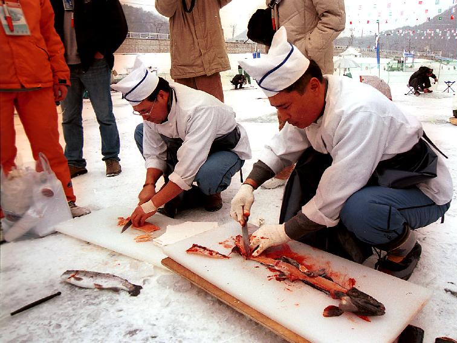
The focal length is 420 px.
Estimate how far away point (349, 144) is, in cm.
156.4
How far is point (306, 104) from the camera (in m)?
1.631
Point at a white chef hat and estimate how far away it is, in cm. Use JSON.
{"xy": [277, 65], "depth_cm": 156.3}
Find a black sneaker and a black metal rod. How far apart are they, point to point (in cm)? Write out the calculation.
Black sneaker: at (402, 265), depth ≈ 181.7 cm
Black metal rod: at (35, 303), depth ≈ 169.5 cm
Difference across the image ≈ 151.5 cm
Depth difference = 181.7 − 169.5 = 12.2 cm
Distance = √(difference across the image² + depth difference²) = √(151.5² + 12.2²) = 152.0 cm
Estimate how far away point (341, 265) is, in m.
1.733
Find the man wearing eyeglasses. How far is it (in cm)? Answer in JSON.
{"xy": [182, 143], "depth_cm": 239.8}
